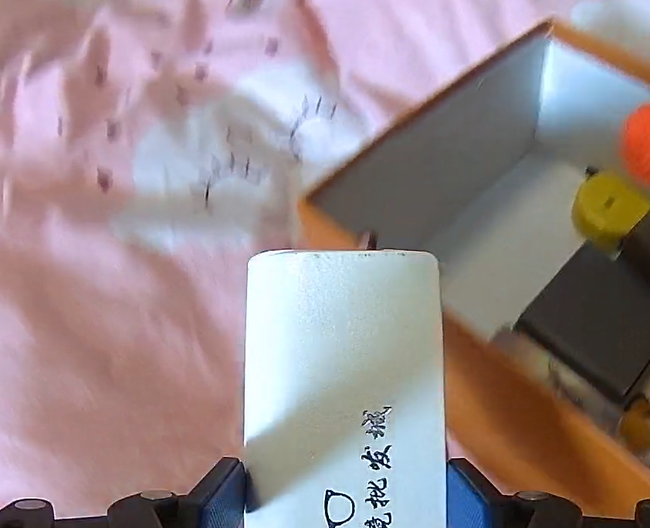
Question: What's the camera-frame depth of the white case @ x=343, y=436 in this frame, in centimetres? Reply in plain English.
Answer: The depth is 13 cm.

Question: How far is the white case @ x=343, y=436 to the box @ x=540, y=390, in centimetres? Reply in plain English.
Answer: They're about 8 cm apart.

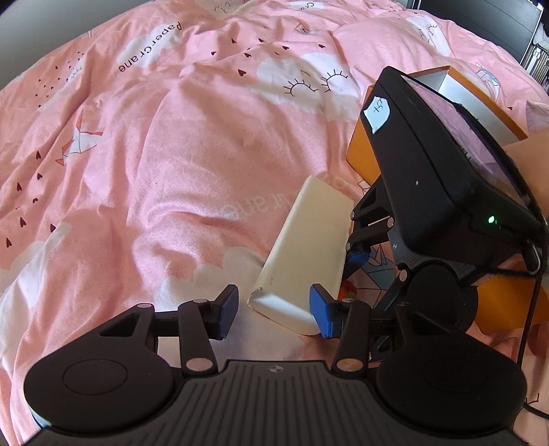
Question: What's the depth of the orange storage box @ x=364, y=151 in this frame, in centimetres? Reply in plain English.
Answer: The depth is 27 cm.

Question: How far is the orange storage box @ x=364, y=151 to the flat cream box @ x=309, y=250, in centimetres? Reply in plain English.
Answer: They're about 15 cm apart.

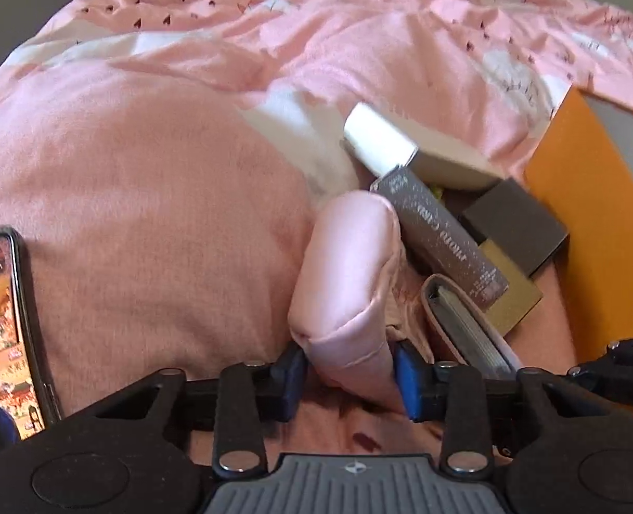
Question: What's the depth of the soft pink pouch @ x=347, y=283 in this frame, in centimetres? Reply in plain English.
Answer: The depth is 13 cm.

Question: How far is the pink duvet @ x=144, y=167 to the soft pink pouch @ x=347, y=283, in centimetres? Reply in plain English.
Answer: They're about 9 cm apart.

